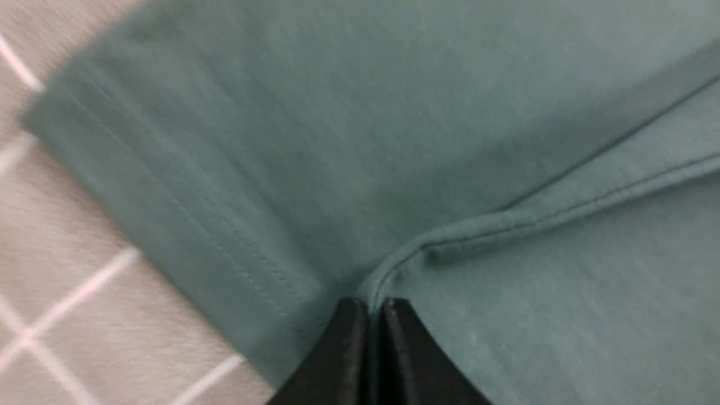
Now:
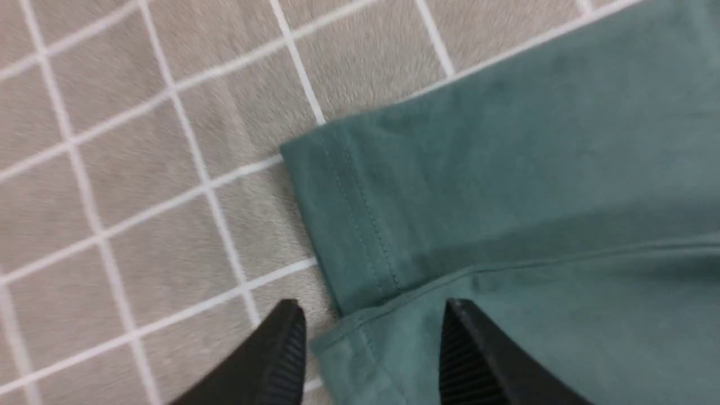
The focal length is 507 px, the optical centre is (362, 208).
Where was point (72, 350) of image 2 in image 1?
out of view
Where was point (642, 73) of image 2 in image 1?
out of view
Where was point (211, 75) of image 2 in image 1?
out of view
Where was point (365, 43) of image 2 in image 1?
out of view
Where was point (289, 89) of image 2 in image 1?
out of view
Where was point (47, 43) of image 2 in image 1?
out of view
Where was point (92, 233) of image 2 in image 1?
out of view
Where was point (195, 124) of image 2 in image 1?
out of view
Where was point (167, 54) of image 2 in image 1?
out of view
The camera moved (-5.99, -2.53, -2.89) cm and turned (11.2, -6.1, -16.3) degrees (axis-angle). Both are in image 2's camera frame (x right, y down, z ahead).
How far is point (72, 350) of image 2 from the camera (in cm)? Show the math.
In image 1: out of view, so can't triangulate
Depth by eye ≈ 19.5 cm
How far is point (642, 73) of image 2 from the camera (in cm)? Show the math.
In image 1: out of view, so can't triangulate
Depth by eye ≈ 16.6 cm
